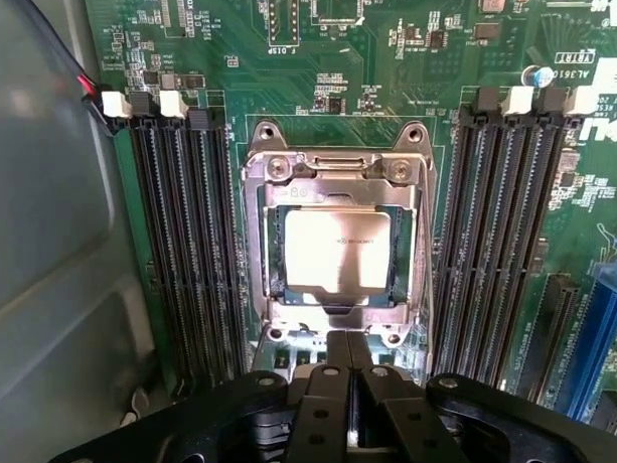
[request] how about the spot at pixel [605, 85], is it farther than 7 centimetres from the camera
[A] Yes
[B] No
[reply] A
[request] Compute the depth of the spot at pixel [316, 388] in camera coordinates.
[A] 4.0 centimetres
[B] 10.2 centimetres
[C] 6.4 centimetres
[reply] B
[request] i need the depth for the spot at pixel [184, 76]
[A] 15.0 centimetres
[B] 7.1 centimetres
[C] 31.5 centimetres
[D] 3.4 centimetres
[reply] A
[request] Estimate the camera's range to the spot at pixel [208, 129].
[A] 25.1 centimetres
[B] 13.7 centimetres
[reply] B
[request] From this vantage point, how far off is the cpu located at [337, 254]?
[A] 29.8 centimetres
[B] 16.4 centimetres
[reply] B
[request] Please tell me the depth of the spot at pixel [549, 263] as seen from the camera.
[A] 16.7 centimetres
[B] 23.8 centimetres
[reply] A
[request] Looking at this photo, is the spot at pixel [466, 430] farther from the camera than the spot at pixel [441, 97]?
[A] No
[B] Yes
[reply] A
